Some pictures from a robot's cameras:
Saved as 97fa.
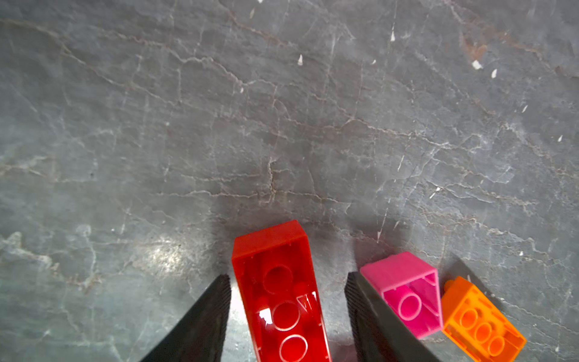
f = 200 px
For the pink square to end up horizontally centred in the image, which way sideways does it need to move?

left

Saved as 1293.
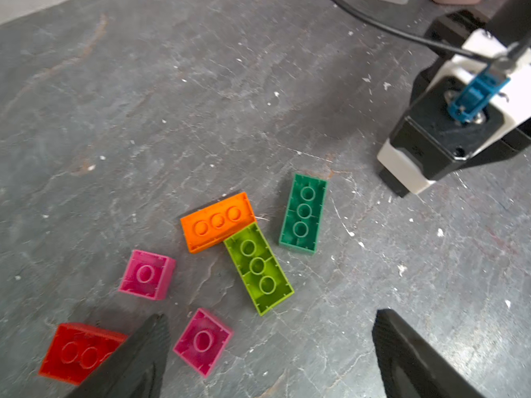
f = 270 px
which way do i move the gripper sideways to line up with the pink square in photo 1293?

left

